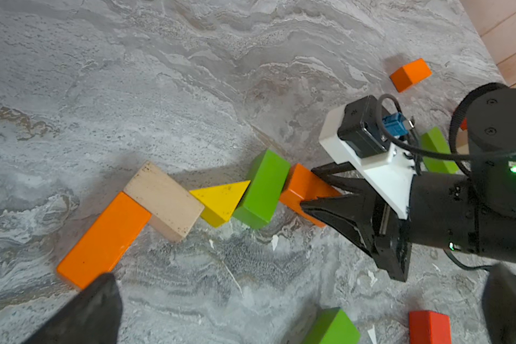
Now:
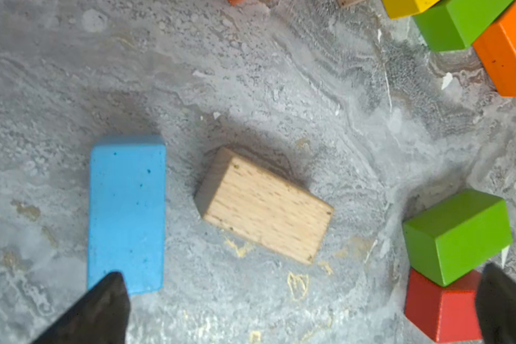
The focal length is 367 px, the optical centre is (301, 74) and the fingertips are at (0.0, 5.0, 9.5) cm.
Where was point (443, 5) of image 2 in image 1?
[241, 206]
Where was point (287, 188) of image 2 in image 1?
out of view
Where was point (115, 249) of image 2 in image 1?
out of view
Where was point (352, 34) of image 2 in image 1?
[190, 257]
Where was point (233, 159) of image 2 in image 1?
out of view
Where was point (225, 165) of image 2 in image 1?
out of view
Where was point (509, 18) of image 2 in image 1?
[293, 181]
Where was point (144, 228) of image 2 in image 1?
out of view
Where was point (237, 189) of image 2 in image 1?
out of view
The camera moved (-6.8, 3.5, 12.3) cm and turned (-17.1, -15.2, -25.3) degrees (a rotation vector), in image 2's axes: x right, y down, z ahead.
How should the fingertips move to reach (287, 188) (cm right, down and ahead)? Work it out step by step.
Same point in image 1: out of view, so can't triangulate
Depth by eye ≈ 17.2 cm
Right of the camera ≈ -0.7 cm
Down from the camera ≈ 5.0 cm
Offset = (right, down, depth) − fingertips = (-0.7, 5.0, 17.2) − (0.0, 5.0, 9.5) = (-0.7, 0.0, 7.7) cm
Would closing now pinch that exact spot? no
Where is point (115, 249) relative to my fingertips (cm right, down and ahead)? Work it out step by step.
Same point in image 1: out of view, so can't triangulate
Depth by eye ≈ 14.4 cm
Right of the camera ≈ -7.3 cm
Down from the camera ≈ 6.4 cm
Offset = (right, down, depth) − fingertips = (-7.3, 6.4, 14.4) − (0.0, 5.0, 9.5) = (-7.3, 1.4, 4.9) cm
Would closing now pinch that exact spot? no
